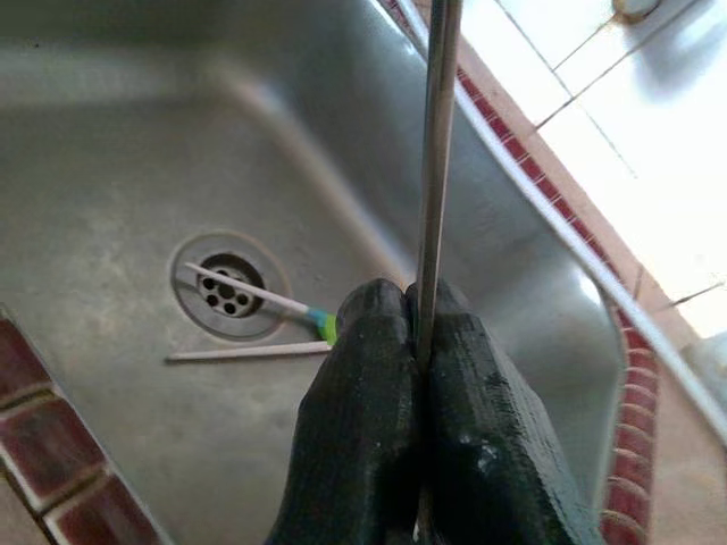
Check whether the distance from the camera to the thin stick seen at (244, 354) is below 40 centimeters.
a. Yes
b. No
a

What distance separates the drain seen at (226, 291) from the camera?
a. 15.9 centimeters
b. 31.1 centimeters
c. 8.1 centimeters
b

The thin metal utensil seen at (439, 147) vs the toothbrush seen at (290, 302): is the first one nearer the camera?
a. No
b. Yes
b

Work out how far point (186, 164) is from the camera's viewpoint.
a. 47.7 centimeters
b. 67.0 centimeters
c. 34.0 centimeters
c

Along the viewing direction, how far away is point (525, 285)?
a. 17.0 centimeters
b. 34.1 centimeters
b

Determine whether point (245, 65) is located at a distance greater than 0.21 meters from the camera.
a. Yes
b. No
a

